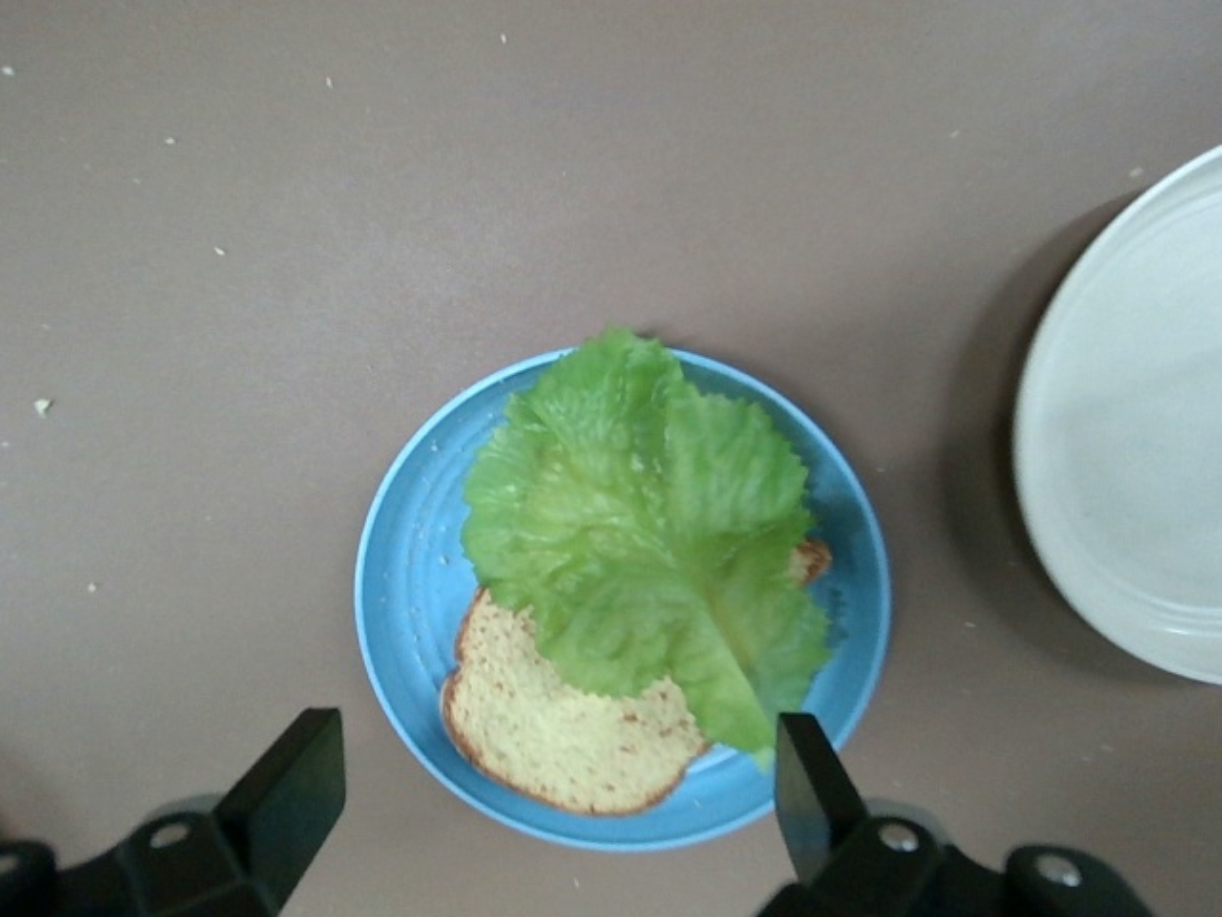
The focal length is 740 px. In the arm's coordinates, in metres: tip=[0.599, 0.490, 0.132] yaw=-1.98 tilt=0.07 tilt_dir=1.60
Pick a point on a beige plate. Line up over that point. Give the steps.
Beige plate: at (1148, 440)
Spot straight below the gripper: (598, 595)
Error right in the picture ≈ 0.205 m
Error up in the picture ≈ 0.048 m
Picture right, in the arm's axes = (cos(yaw), sin(yaw)) = (cos(-1.98), sin(-1.98)) = (-0.398, -0.917)
Picture up, in the arm's axes = (-sin(yaw), cos(yaw)) = (0.917, -0.398)
Move = error right * picture right + error up * picture up = 0.205 * (-0.398, -0.917) + 0.048 * (0.917, -0.398) = (-0.038, -0.207) m
Target = tip + move = (0.599, 0.490) + (-0.038, -0.207) = (0.561, 0.283) m
Length of the move = sqrt((-0.038)^2 + (-0.207)^2) = 0.210 m
Lined up already (within 0.02 m)? 0.210 >= 0.02, so no
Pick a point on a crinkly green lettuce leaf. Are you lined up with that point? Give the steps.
Crinkly green lettuce leaf: at (640, 535)
Spot straight below the gripper: (598, 595)
Error right in the picture ≈ 0.015 m
Error up in the picture ≈ 0.021 m
Picture right, in the arm's axes = (cos(yaw), sin(yaw)) = (cos(-1.98), sin(-1.98)) = (-0.398, -0.917)
Picture up, in the arm's axes = (-sin(yaw), cos(yaw)) = (0.917, -0.398)
Move = error right * picture right + error up * picture up = 0.015 * (-0.398, -0.917) + 0.021 * (0.917, -0.398) = (0.013, -0.022) m
Target = tip + move = (0.599, 0.490) + (0.013, -0.022) = (0.612, 0.468) m
Length of the move = sqrt(0.013^2 + (-0.022)^2) = 0.026 m
Lined up (within 0.02 m)? 0.026 >= 0.02, so no
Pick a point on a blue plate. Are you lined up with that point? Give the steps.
Blue plate: at (405, 631)
Spot straight below the gripper: (598, 595)
Error right in the picture ≈ -0.078 m
Error up in the picture ≈ -0.025 m
Picture right, in the arm's axes = (cos(yaw), sin(yaw)) = (cos(-1.98), sin(-1.98)) = (-0.398, -0.917)
Picture up, in the arm's axes = (-sin(yaw), cos(yaw)) = (0.917, -0.398)
Move = error right * picture right + error up * picture up = -0.078 * (-0.398, -0.917) + (-0.025) * (0.917, -0.398) = (0.008, 0.081) m
Target = tip + move = (0.599, 0.490) + (0.008, 0.081) = (0.607, 0.571) m
Length of the move = sqrt(0.008^2 + 0.081^2) = 0.081 m
Lined up (within 0.02 m)? 0.081 >= 0.02, so no
